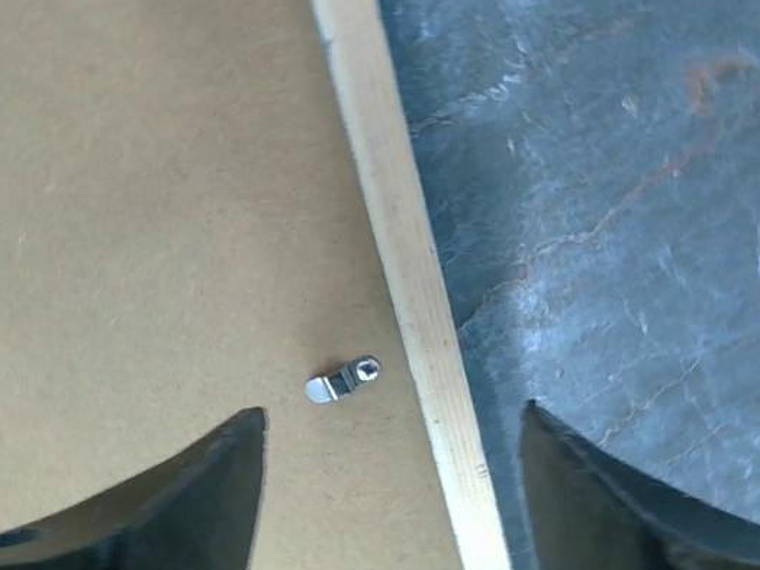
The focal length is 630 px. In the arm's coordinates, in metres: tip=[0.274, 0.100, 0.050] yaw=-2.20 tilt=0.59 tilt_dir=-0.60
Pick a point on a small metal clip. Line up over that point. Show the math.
Small metal clip: pixel (331, 387)
Where the gripper would land: (396, 363)
Error right in the picture: about -0.020 m
Error up in the picture: about -0.007 m
Picture right, in the arm's axes = (cos(yaw), sin(yaw)) = (cos(-2.20), sin(-2.20)) = (-0.589, -0.808)
Picture up, in the arm's axes = (-sin(yaw), cos(yaw)) = (0.808, -0.589)
Move = error right * picture right + error up * picture up = -0.020 * (-0.589, -0.808) + (-0.007) * (0.808, -0.589) = (0.006, 0.020) m
New position = tip + move = (0.274, 0.100) + (0.006, 0.020) = (0.280, 0.120) m
Distance to move = sqrt(0.006^2 + 0.020^2) = 0.021 m
Lined up to begin with (within 0.02 m)? 0.021 >= 0.02, so no
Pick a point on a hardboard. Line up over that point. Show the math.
Hardboard: pixel (83, 261)
Where the gripper would land: (396, 363)
Error right in the picture: about -0.092 m
Error up in the picture: about 0.031 m
Picture right, in the arm's axes = (cos(yaw), sin(yaw)) = (cos(-2.20), sin(-2.20)) = (-0.589, -0.808)
Picture up, in the arm's axes = (-sin(yaw), cos(yaw)) = (0.808, -0.589)
Move = error right * picture right + error up * picture up = -0.092 * (-0.589, -0.808) + 0.031 * (0.808, -0.589) = (0.079, 0.056) m
New position = tip + move = (0.274, 0.100) + (0.079, 0.056) = (0.353, 0.156) m
Distance to move = sqrt(0.079^2 + 0.056^2) = 0.097 m
Lined up to begin with (within 0.02 m)? 0.097 >= 0.02, so no
